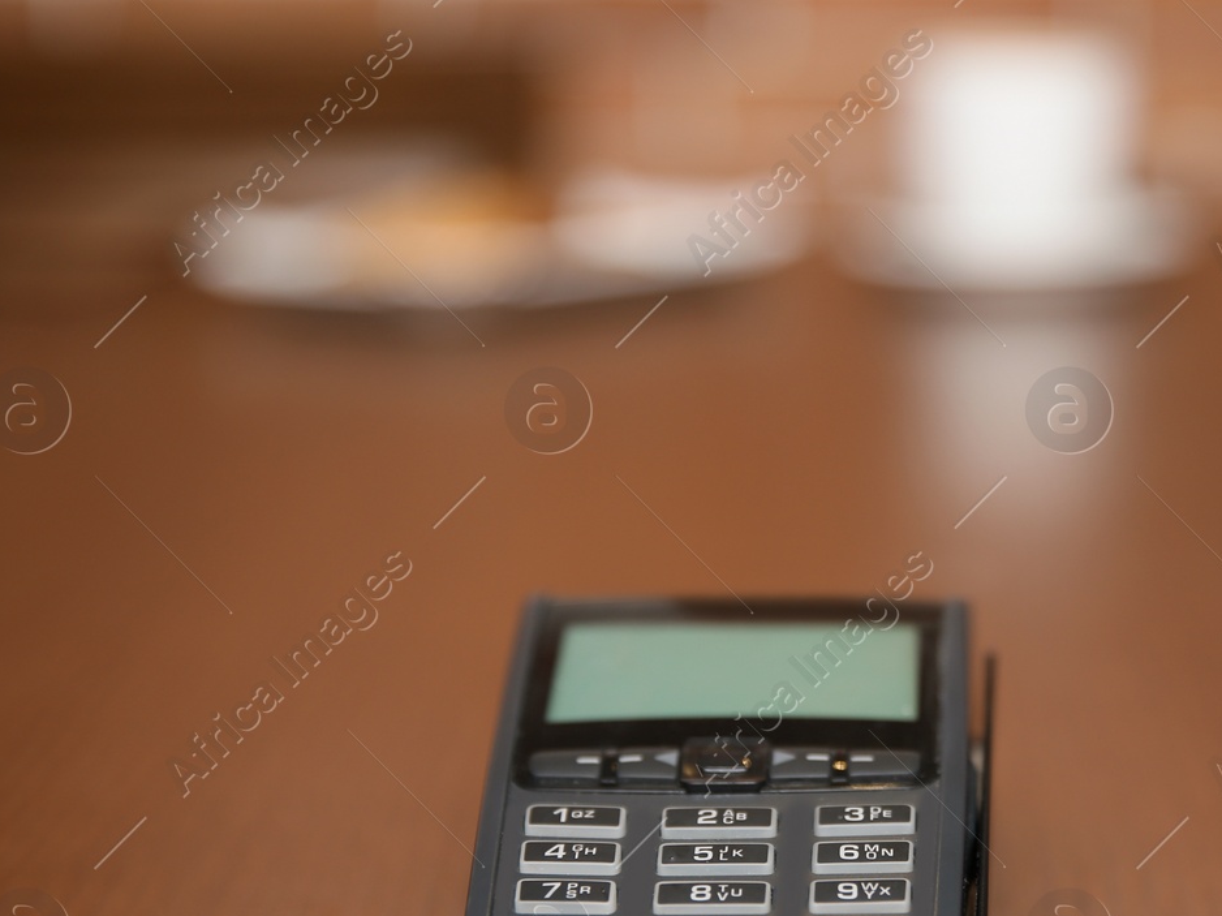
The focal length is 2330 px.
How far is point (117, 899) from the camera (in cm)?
37.7
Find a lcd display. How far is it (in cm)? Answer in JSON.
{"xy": [735, 669], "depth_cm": 35.7}
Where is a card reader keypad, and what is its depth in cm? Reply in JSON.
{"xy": [715, 903], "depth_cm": 32.1}
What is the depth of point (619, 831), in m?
0.329
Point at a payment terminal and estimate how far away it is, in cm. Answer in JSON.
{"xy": [732, 852], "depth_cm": 32.7}
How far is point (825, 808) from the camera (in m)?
0.332
